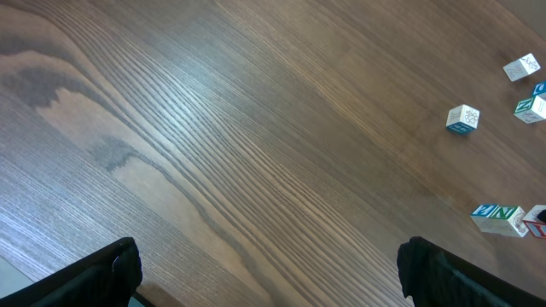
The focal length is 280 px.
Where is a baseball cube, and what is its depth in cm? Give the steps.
Pixel: (463, 116)
Opposite edges: (458, 133), (467, 106)
Span in the image = sqrt((467 - 458)^2 + (133 - 106)^2) = 28 px
Actual span ≈ 4.4 cm
Distance = focal length * actual span / span in the image = 280 * 4.4 / 28 = 44.0 cm
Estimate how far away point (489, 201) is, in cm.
43.1
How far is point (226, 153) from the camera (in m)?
0.38
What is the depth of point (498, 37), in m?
0.49
